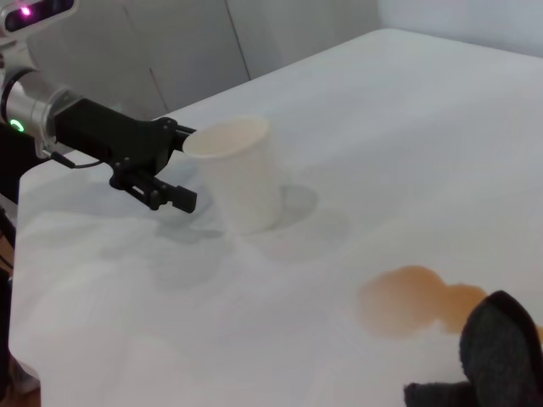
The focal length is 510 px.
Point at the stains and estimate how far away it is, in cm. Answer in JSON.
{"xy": [411, 298], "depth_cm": 33.0}
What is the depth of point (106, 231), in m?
0.509
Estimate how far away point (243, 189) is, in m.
0.411
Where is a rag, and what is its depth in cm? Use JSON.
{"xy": [501, 351], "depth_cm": 23.3}
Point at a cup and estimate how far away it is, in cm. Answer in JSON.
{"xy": [242, 173], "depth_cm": 40.2}
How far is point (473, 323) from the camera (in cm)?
25.1
